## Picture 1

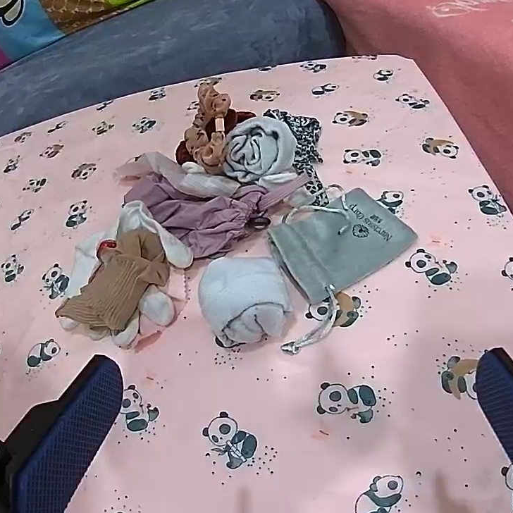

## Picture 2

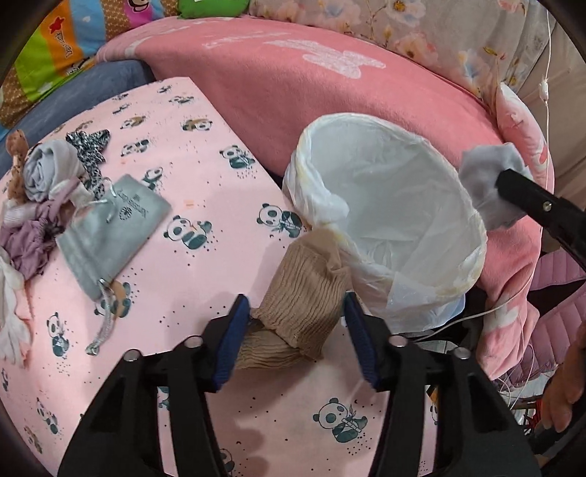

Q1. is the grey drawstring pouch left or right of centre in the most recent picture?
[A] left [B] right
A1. [A]

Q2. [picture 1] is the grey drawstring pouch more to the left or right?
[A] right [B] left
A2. [A]

